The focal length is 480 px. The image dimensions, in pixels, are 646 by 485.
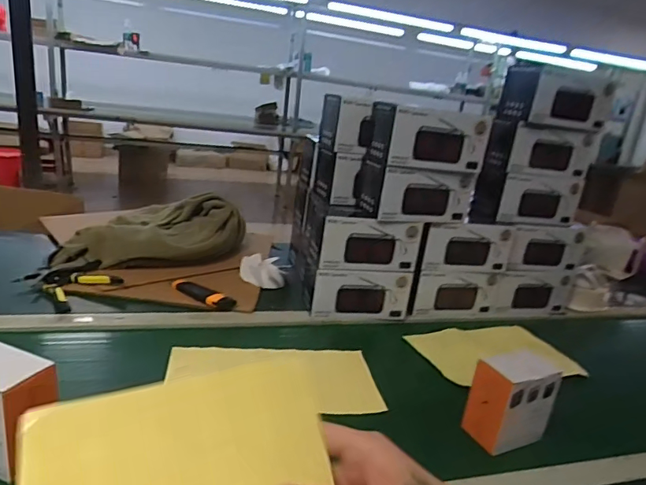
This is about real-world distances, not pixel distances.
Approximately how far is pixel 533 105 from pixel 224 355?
0.752 metres

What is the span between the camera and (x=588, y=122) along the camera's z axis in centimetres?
100.4

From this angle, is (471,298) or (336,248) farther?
(471,298)

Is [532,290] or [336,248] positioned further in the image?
[532,290]

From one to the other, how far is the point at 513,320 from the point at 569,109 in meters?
0.472

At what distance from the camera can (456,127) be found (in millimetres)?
883

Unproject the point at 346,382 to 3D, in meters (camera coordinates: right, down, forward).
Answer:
(0.036, 0.219, 0.756)

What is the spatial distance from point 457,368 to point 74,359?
0.661 meters

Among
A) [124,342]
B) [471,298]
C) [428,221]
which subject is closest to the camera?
[124,342]

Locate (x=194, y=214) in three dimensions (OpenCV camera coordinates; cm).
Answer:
(-30.5, -6.6, 114.4)

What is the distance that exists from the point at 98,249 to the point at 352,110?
595 millimetres

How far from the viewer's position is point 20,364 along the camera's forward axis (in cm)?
51.6

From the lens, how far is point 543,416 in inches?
26.02

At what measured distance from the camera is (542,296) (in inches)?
44.45

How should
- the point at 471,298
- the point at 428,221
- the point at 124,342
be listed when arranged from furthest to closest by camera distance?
the point at 471,298 → the point at 428,221 → the point at 124,342

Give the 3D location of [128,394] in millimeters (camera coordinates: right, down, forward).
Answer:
(-118, 92, 293)

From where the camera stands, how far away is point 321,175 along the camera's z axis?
3.307 feet

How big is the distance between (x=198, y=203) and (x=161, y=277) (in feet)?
0.706

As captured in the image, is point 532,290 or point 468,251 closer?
point 468,251

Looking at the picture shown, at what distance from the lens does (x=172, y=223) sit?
1.144 metres

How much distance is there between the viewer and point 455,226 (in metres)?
0.962

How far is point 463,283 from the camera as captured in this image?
102.8cm

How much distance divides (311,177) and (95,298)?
19.55 inches
